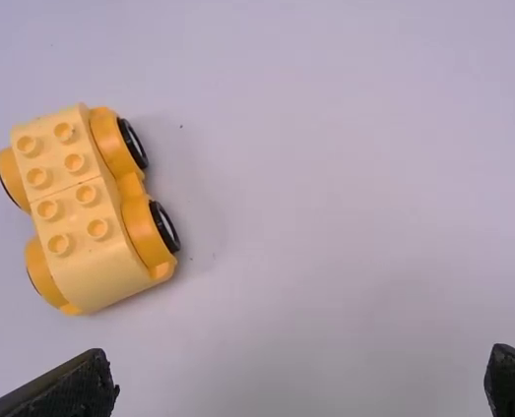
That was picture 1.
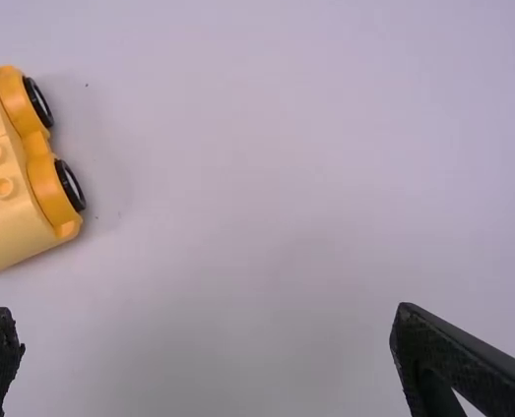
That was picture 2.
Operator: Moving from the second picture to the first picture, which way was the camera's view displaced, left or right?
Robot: Left.
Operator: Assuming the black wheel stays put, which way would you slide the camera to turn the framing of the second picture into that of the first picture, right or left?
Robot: Left.
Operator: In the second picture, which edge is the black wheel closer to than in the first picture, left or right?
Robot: Left.
